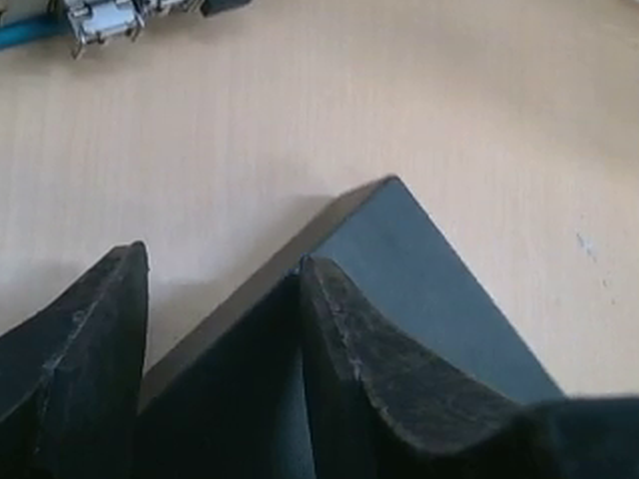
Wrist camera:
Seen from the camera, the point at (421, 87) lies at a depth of 8 inches.
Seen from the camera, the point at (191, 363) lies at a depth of 6 inches.
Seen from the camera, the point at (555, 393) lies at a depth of 7 inches.
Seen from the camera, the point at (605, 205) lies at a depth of 9 inches.
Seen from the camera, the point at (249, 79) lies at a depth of 7 inches.
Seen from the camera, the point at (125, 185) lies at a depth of 7 inches.
